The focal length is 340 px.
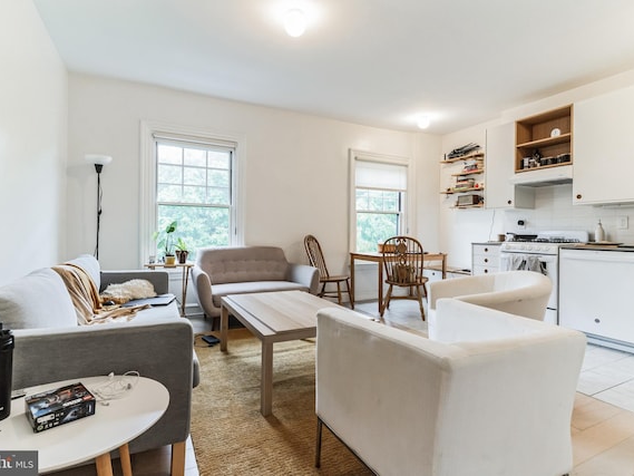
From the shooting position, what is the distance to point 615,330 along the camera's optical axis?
302 cm

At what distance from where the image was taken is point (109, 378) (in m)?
1.18

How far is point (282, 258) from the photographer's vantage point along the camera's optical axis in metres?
4.29

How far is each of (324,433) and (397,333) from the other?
101 cm

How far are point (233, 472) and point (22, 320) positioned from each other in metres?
1.04

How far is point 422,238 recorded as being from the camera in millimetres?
5520

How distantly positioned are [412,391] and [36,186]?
9.72 feet

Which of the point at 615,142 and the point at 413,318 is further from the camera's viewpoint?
the point at 413,318

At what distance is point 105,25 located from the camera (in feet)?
8.80

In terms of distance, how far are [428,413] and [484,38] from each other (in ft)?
9.84

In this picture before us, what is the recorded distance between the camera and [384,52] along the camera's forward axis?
120 inches

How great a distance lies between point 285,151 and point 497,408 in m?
4.06

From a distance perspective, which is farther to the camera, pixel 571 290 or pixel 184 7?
pixel 571 290

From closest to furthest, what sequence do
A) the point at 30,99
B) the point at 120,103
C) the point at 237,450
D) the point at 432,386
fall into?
the point at 432,386, the point at 237,450, the point at 30,99, the point at 120,103

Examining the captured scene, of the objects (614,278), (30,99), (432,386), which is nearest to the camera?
(432,386)

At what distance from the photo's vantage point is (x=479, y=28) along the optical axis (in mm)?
2654

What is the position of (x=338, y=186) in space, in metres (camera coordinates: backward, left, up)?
(-4.92, -0.30, 0.73)

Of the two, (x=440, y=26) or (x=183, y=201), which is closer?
(x=440, y=26)

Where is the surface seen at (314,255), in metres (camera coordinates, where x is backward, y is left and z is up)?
(-4.62, 0.03, -0.24)

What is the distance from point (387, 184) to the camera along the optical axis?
5330 millimetres

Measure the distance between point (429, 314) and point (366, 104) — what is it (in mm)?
2879

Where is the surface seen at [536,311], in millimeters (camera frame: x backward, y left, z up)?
(-1840, -1175, -394)

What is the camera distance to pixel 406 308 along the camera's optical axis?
463 centimetres
